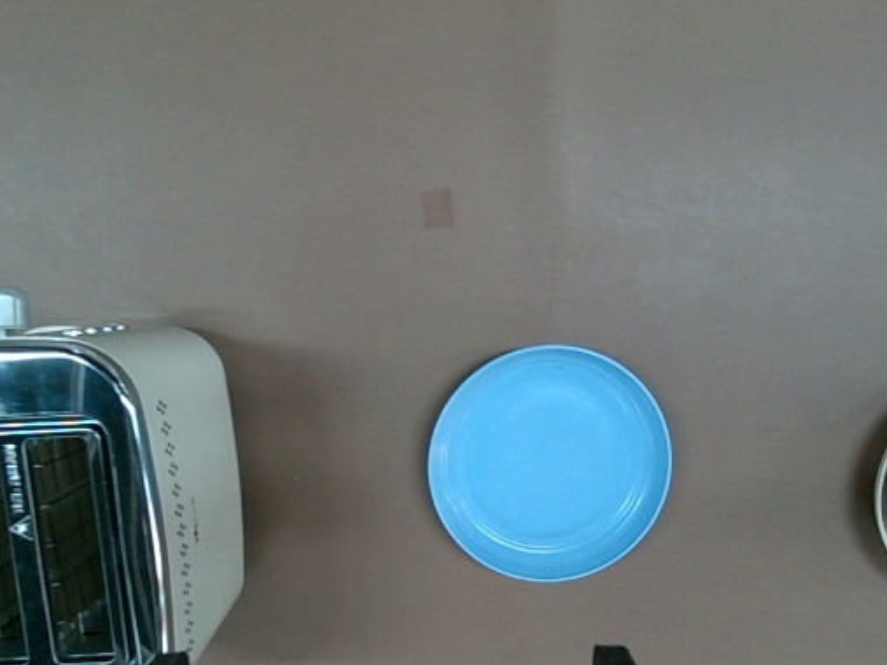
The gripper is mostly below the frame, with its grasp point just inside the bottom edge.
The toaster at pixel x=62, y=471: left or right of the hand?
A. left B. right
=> A.
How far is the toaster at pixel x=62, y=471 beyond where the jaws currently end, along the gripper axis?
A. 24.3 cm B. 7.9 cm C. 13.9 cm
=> A.
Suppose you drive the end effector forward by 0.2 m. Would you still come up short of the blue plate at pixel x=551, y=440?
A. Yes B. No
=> A.
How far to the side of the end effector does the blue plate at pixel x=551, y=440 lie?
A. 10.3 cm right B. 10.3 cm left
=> A.
